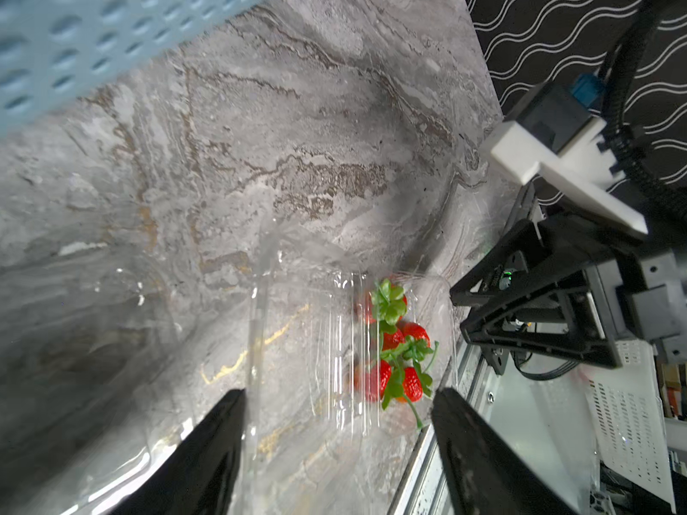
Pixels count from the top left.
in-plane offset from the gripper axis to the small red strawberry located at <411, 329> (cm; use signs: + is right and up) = (5.7, -8.1)
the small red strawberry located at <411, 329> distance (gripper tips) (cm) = 15.9
